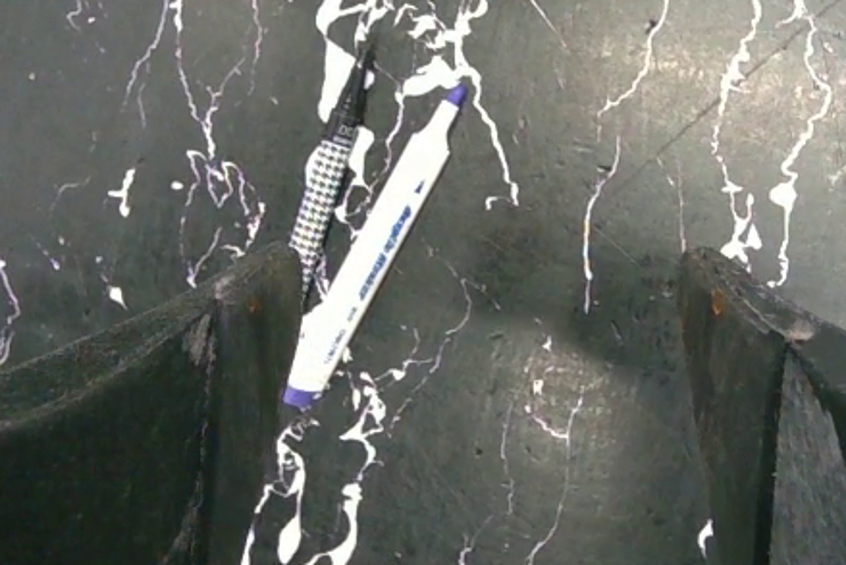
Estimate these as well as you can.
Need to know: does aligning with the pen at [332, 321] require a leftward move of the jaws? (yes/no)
Yes
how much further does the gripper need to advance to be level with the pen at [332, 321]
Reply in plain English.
To be level with the pen at [332, 321], the gripper must still advance 48 millimetres.
